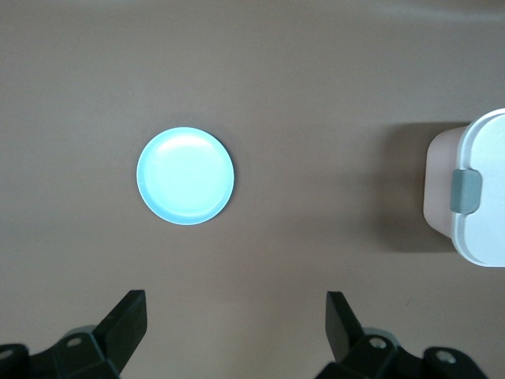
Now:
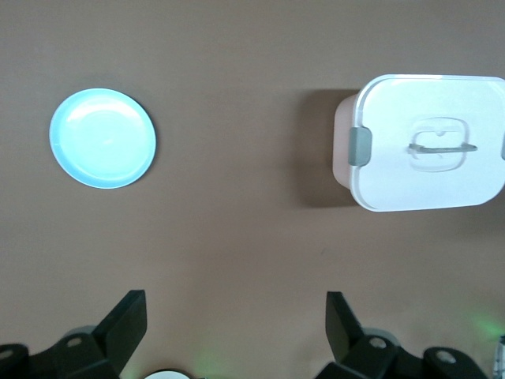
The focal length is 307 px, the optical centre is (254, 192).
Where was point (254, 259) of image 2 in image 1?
hidden
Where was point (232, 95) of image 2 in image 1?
[313, 131]
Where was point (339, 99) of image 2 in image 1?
[433, 134]
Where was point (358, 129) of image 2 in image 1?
[465, 172]
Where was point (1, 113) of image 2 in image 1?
[98, 151]
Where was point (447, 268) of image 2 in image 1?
out of view
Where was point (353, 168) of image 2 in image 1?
[456, 215]
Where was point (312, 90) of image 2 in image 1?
[401, 124]
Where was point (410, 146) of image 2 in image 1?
out of view
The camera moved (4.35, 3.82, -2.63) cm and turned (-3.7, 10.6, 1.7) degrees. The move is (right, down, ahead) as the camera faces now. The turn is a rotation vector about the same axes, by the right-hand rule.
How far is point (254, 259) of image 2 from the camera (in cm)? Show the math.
Match in image 1: hidden, so can't triangulate
Estimated depth ≈ 69.2 cm
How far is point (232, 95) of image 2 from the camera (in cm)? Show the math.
Match in image 1: (313, 131)
Lens distortion: small
Without the rotation = (313, 131) rotated by (3.7, -10.6, -1.7) degrees = (254, 110)
Disparity in x = 254 - 232 = 22 px
Pixels from centre = 254 - 254 = 0 px
Depth = (focal length × move right - pixels from centre × move ahead) / disparity = (307 × 4.35 - 0 × (-2.63)) / 22 = (1335.45 - 0) / 22 = 1335.45 / 22 = 60.7 cm
